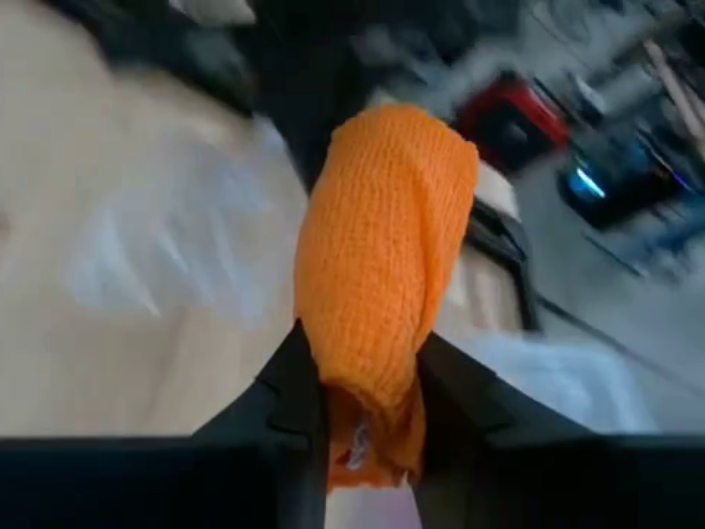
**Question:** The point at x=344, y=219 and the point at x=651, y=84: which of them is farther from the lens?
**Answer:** the point at x=651, y=84

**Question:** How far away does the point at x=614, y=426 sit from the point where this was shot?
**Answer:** 32.1 cm

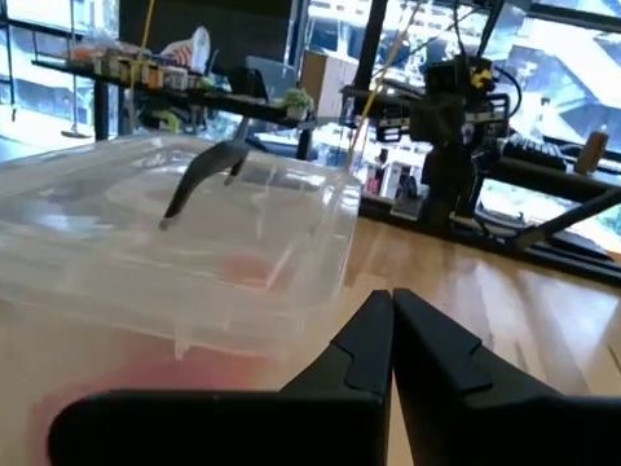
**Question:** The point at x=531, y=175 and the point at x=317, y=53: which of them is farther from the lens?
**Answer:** the point at x=317, y=53

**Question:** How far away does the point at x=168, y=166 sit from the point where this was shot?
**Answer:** 32.2 cm

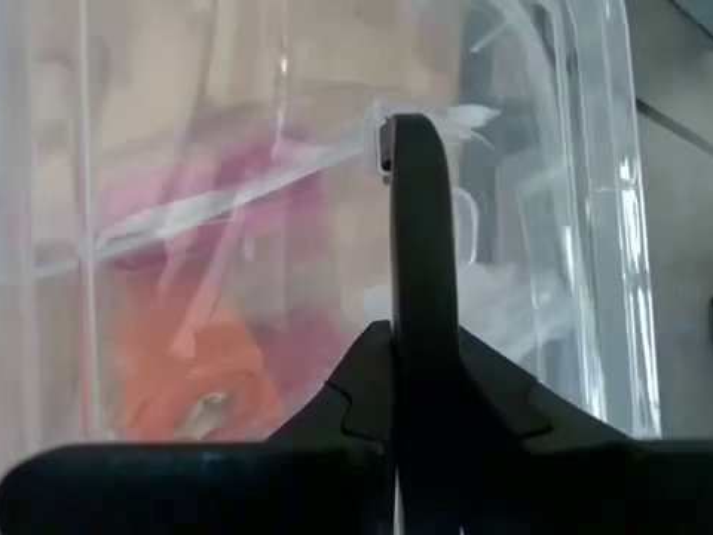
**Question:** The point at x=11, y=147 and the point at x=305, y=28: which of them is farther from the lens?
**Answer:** the point at x=305, y=28

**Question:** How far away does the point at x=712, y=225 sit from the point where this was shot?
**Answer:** 249.0 cm

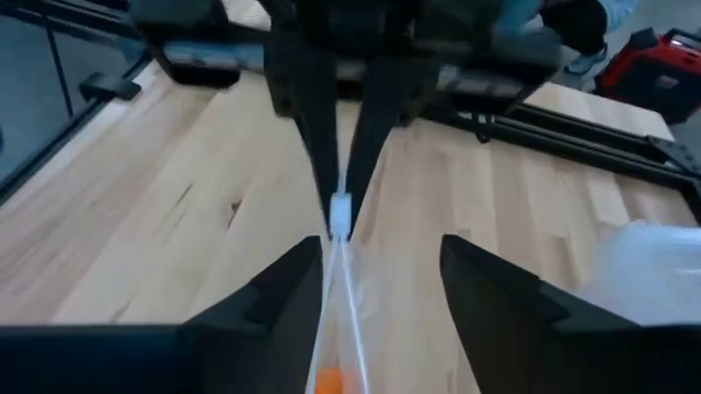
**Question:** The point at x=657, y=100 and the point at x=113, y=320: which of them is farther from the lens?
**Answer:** the point at x=657, y=100

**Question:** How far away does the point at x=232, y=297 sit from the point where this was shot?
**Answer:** 6.8 cm

